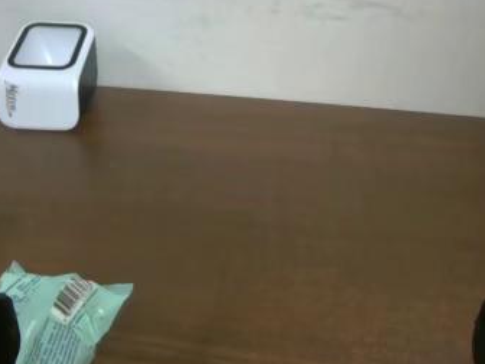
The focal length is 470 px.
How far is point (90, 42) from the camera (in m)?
0.553
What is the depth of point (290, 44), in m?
0.600
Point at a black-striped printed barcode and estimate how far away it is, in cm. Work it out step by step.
Position in the image: (77, 292)
Edge pixels: (57, 315), (85, 280)
Span in pixels = sqrt((85 - 57)^2 + (315 - 280)^2) = 45 px
True span ≈ 2.4 cm
Distance from the camera = focal length * true span / span in pixels = 470 * 2.4 / 45 = 25.1 cm
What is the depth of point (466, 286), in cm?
35.2
